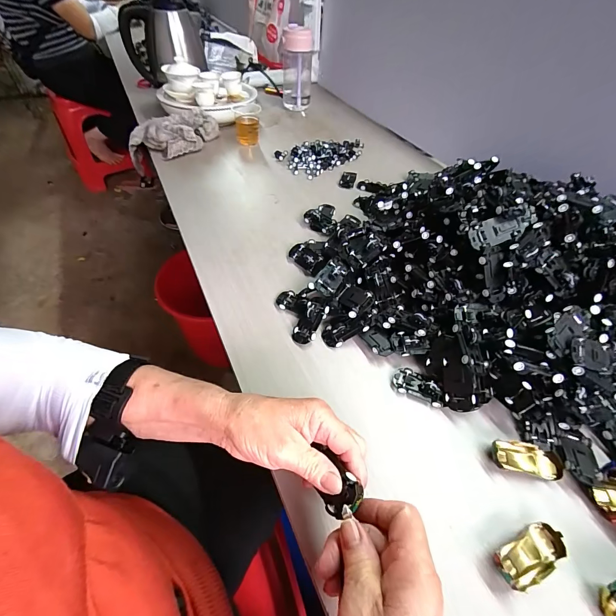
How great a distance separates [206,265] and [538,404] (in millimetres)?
457

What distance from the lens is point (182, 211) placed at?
591mm

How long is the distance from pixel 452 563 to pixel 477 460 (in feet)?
0.318

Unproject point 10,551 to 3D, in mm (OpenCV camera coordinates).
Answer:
(-140, 115, 151)

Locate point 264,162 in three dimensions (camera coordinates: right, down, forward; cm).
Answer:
(-9.6, -32.3, 71.0)

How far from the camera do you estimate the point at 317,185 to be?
66.6cm

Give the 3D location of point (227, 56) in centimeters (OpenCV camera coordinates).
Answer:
(-25.5, -80.2, 102.3)

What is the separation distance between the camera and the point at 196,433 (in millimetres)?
276

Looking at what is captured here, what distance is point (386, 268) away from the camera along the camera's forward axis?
45.6 centimetres

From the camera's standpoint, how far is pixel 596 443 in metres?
0.334

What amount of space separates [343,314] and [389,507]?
23.0cm

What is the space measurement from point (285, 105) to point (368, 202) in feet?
1.783

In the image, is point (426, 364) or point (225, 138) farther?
point (225, 138)

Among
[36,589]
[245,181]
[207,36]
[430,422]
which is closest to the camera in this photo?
[36,589]

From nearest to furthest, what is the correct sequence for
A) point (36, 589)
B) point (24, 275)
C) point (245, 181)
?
point (36, 589), point (245, 181), point (24, 275)

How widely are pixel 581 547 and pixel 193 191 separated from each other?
72.9cm

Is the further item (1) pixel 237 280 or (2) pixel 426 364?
(1) pixel 237 280

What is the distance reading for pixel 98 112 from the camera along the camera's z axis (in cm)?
148.6

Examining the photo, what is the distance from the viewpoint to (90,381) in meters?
0.282

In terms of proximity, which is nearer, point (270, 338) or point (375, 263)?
point (270, 338)

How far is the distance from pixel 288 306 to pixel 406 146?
655 mm

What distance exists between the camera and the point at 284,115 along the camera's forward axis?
904 mm

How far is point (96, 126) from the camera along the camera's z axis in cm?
154.2
